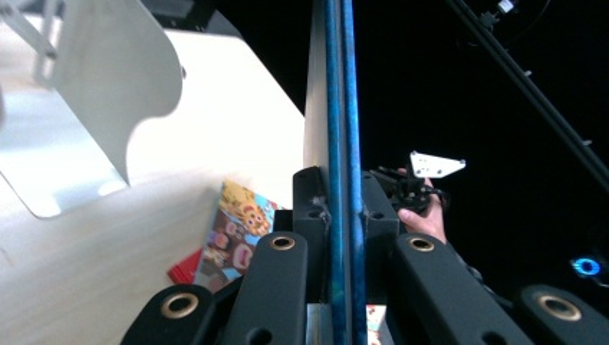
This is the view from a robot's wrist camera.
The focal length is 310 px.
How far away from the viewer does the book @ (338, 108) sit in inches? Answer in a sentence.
By my estimate, the book @ (338, 108) is 3.5 inches from the camera.
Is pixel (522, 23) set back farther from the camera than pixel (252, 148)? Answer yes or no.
yes
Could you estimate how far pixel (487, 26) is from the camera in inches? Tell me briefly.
The depth of pixel (487, 26) is 41.9 inches.
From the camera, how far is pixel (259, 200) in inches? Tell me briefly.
Measured from the camera, pixel (259, 200) is 16.3 inches away.
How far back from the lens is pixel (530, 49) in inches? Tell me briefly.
In camera coordinates, pixel (530, 49) has a depth of 40.7 inches.
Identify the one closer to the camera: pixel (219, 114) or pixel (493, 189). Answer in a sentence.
From the camera's viewpoint, the closer of pixel (219, 114) and pixel (493, 189) is pixel (219, 114).
